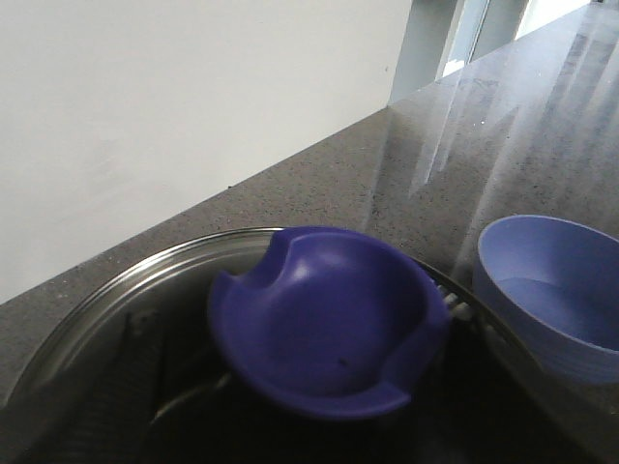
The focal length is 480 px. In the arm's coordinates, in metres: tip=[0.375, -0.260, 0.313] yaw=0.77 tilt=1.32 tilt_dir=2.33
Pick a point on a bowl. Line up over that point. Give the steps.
Bowl: pixel (334, 326)
Where the gripper would land: (306, 360)
Error right in the image ≈ 0.008 m
Error up in the image ≈ 0.011 m
Image right, in the arm's axes = (cos(yaw), sin(yaw)) = (cos(0.77), sin(0.77)) = (0.718, 0.696)
Image up, in the arm's axes = (-sin(yaw), cos(yaw)) = (-0.696, 0.718)
Move = error right * image right + error up * image up = 0.008 * (0.718, 0.696) + 0.011 * (-0.696, 0.718) = (-0.002, 0.013) m
Target = tip + move = (0.375, -0.260) + (-0.002, 0.013) = (0.373, -0.247) m
Distance to move = sqrt((-0.002)^2 + 0.013^2) = 0.013 m
Lined up before moving (within 0.02 m)? 0.013 < 0.02, so yes
